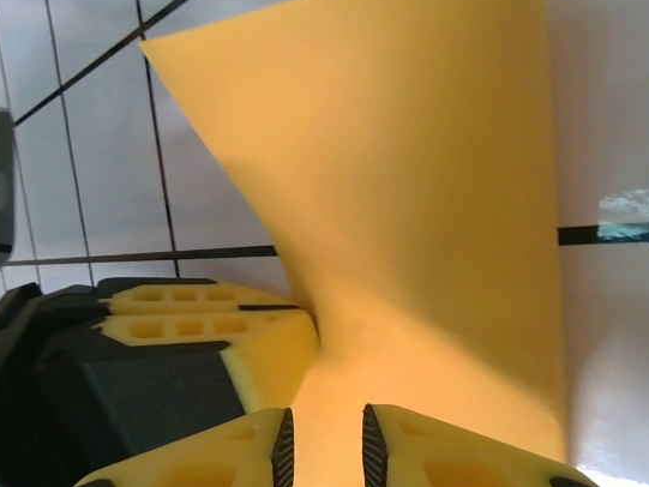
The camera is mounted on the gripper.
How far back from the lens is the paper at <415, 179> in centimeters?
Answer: 12.4 cm.
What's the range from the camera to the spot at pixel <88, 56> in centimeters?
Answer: 24.5 cm.
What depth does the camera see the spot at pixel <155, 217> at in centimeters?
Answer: 22.1 cm.
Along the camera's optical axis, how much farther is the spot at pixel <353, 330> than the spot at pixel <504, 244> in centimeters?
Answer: 3.4 cm.
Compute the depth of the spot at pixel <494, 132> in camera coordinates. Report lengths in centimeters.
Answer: 11.0 cm.
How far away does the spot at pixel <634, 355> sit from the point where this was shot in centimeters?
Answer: 9.8 cm.
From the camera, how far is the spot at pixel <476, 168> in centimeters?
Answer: 11.4 cm.
